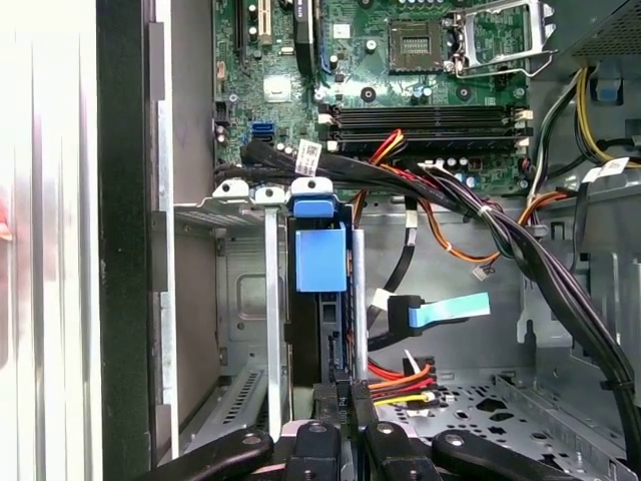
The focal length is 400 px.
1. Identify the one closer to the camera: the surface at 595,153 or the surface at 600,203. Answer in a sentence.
Of the surface at 595,153 and the surface at 600,203, the lower depth value goes to the surface at 600,203.
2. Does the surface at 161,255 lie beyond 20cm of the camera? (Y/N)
N
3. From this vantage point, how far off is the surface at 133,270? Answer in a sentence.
The camera is separated from the surface at 133,270 by 15.1cm.
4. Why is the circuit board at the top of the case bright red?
The circuit board is actually green, not red.
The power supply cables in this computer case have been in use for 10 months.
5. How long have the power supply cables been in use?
10 months
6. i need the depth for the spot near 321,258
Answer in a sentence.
Relative to the camera, the spot near 321,258 sits at a depth of 16.7cm.
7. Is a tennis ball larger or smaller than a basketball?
A tennis ball is smaller than a basketball.
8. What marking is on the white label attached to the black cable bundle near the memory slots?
A small black printed code
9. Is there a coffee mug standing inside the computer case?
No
